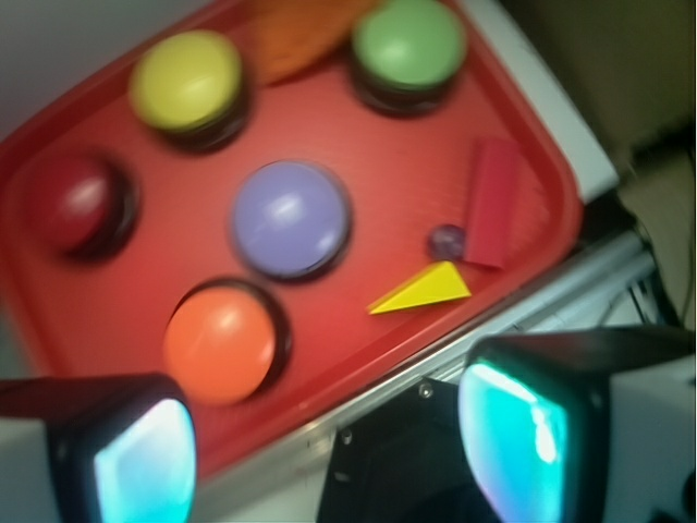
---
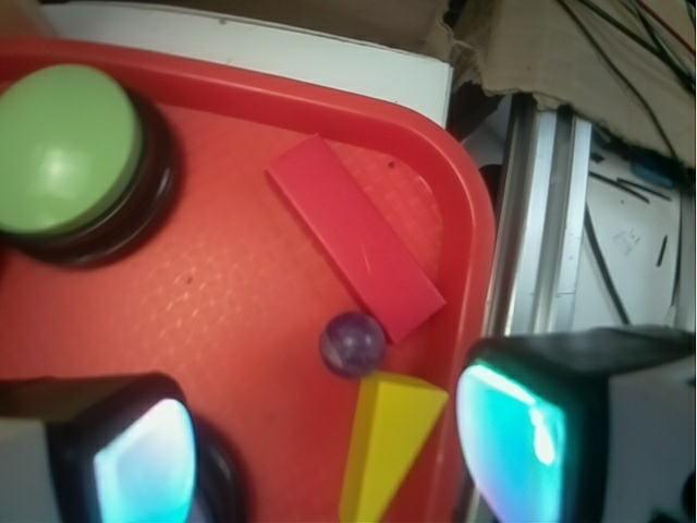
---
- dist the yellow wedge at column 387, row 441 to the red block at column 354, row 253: 7 centimetres
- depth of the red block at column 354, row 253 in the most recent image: 15 centimetres
